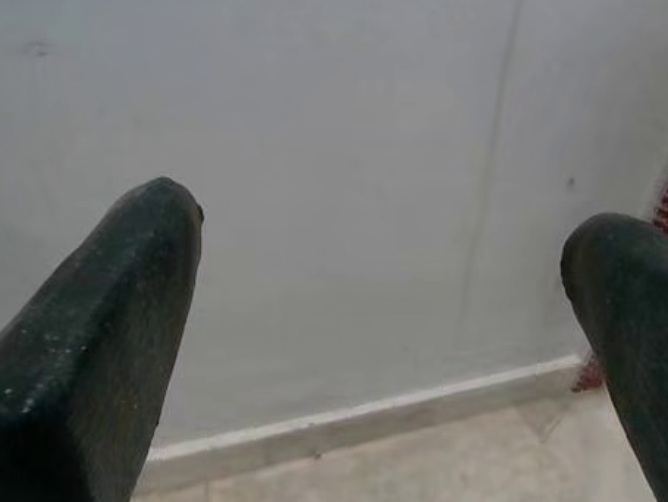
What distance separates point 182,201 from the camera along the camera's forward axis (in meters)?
0.092

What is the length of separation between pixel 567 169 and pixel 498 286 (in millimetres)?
201

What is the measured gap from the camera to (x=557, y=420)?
1.055m

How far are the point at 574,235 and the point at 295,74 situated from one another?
0.533 m

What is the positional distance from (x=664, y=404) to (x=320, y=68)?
1.866 feet

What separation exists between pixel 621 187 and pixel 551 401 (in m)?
0.440

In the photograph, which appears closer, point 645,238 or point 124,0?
point 645,238

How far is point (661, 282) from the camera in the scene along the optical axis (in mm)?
75

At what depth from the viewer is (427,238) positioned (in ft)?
2.599

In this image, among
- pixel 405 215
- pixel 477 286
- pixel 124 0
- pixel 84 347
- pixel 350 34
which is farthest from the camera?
pixel 477 286

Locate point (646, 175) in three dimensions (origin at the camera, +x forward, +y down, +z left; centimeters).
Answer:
(83.8, -10.9, -45.2)

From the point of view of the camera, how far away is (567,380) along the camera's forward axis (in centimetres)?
107.6

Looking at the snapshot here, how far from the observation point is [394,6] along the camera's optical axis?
58.3 cm

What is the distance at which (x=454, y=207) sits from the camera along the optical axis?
77.5cm

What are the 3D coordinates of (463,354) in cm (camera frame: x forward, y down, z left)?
(96.1, 16.7, -20.9)

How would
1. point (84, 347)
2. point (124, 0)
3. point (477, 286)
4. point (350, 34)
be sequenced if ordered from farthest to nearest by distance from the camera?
point (477, 286)
point (350, 34)
point (124, 0)
point (84, 347)

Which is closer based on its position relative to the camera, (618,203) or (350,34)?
(350,34)

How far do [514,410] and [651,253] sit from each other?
106.3cm

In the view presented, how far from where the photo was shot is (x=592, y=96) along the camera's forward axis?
2.413ft

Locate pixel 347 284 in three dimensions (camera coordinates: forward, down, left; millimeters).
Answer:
(797, 44, -18)

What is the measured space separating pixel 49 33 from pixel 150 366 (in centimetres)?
53.0

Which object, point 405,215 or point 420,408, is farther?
point 420,408

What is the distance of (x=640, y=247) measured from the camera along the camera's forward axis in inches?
3.31
